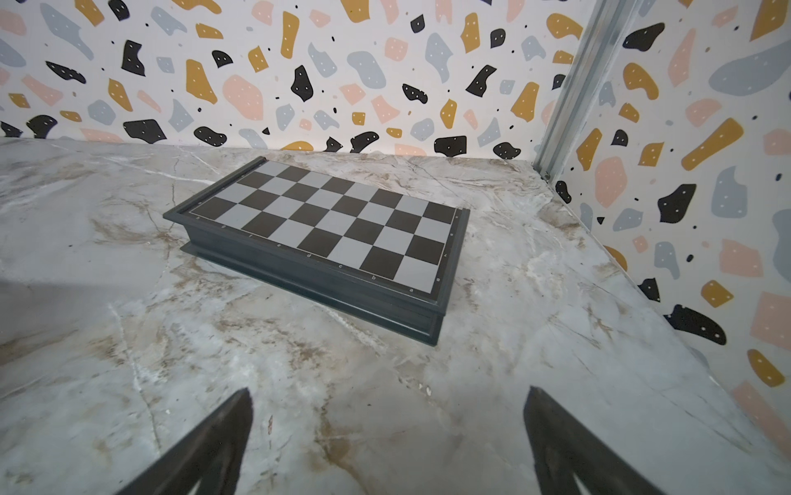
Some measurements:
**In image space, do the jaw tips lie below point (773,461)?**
No

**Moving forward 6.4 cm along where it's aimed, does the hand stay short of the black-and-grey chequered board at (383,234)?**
Yes

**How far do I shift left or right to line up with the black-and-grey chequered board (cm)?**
Left: 0.8 cm

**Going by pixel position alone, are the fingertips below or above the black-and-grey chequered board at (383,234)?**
Below

